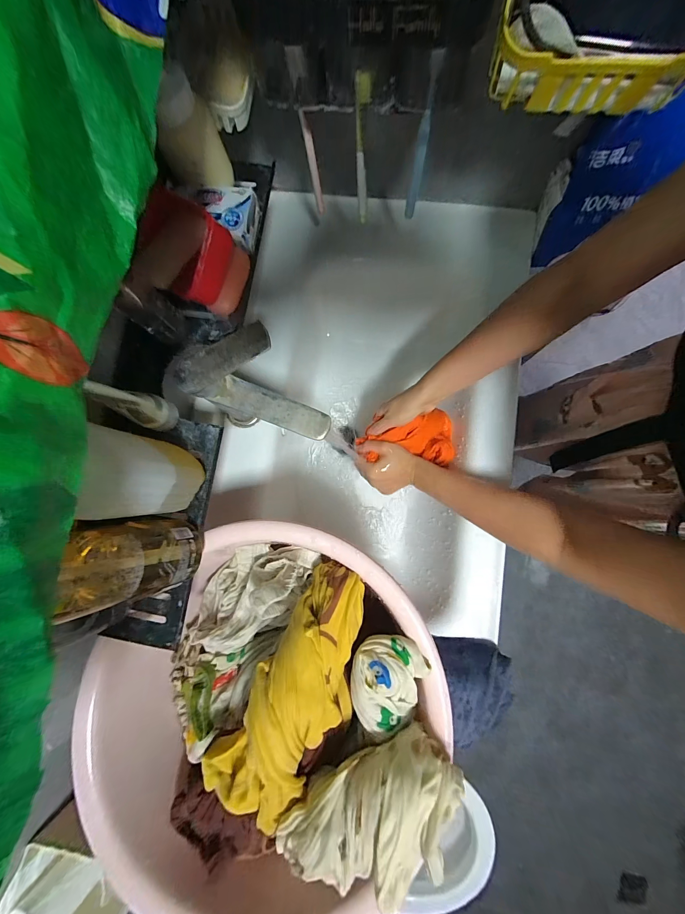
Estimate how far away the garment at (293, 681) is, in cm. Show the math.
Edge pixels: (364, 583), (228, 812)
Real size ≈ 26.9 cm
Size in the image = √((364 - 228)² + (812 - 583)²) = 266 px
Focal length ≈ 300 px
Distance from the camera = focal length × real size / size in the image = 300 × 26.9 / 266 = 30.3 cm
